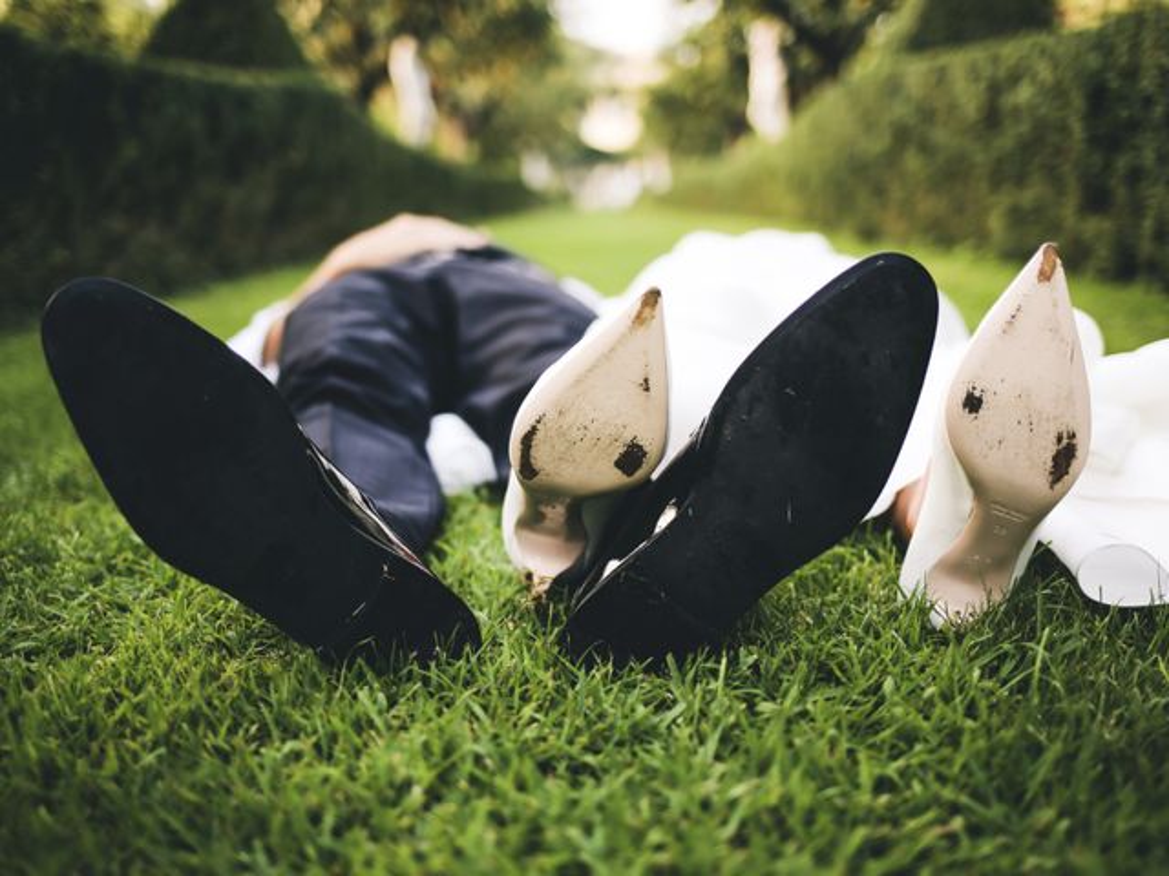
Q1. What's the minimum gripper opening that fits around the ivory high heel shoe at x=1003, y=448 in inches?
A1. 3.2 in

Q2. will need to grip the black dress shoe at x=236, y=480, how wide is it
Measure in inches.
A2. 4.1 in

Q3. Before I go further, how long is the black dress shoe at x=236, y=480 in inches?
A3. 11.0 in

Q4. please estimate depth for the ivory high heel shoe at x=1003, y=448
Measure in inches.
A4. 17.2 in

Q5. Please estimate how far the black dress shoe at x=236, y=480 lies from the ivory high heel shoe at x=1003, y=448. Measure in inches.
A5. 16.3 in

